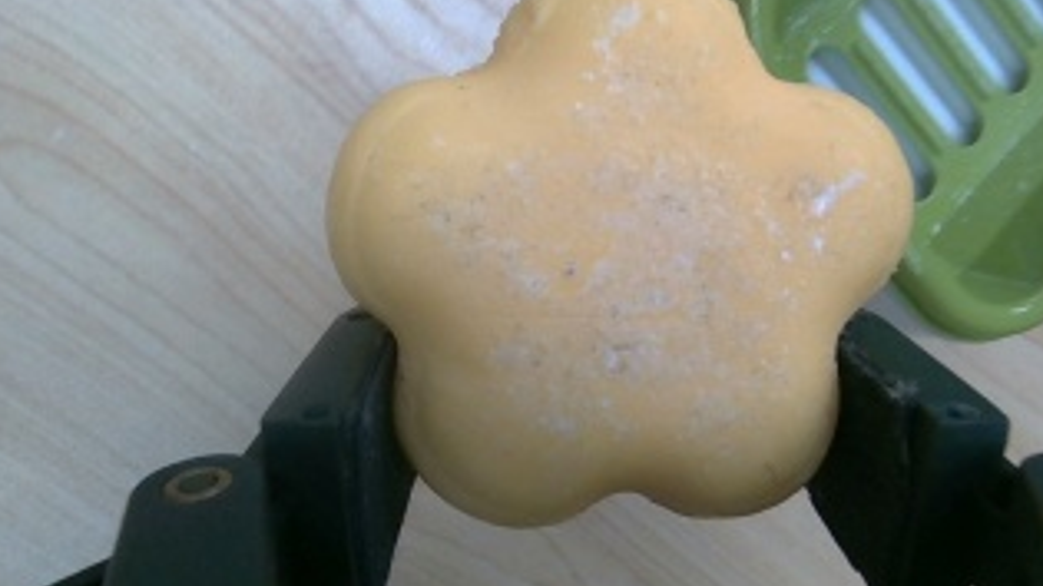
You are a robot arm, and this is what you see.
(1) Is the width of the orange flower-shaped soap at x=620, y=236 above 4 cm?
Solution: Yes.
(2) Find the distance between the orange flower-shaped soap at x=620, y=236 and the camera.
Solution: 7 cm.
